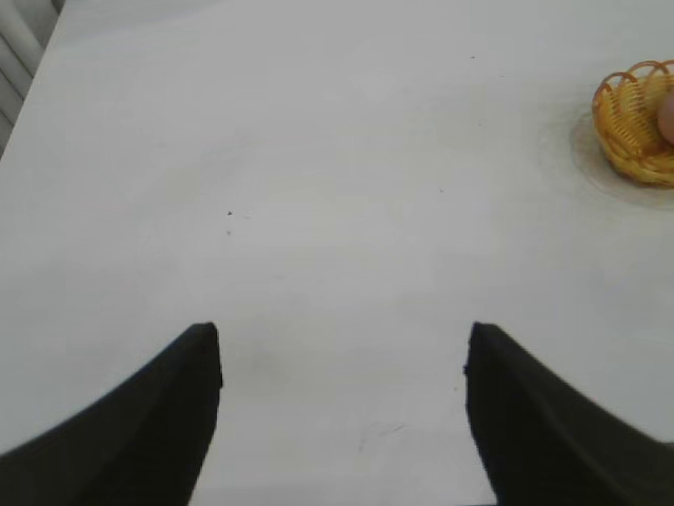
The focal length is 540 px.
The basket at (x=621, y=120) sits 44.9 centimeters from the camera.
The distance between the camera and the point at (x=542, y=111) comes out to 49.3 centimeters.
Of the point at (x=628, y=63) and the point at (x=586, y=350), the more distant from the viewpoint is the point at (x=628, y=63).
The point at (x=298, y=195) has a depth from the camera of 44.1 centimeters.
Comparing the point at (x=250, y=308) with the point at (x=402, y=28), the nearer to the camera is the point at (x=250, y=308).
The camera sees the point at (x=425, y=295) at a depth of 38.7 centimeters.
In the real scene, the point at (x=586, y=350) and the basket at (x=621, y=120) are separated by 20.4 centimeters, point to point.
